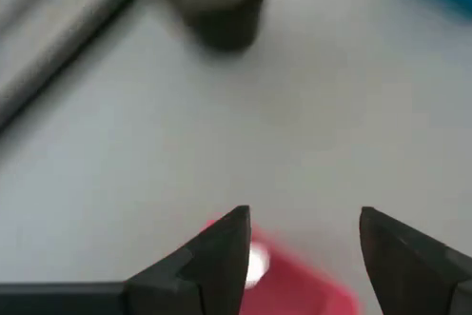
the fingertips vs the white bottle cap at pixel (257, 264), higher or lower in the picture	higher
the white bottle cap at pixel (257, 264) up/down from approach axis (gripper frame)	80 millimetres down
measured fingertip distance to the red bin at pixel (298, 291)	181 millimetres
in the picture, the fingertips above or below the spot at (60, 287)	above
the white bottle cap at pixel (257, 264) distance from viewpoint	211 millimetres
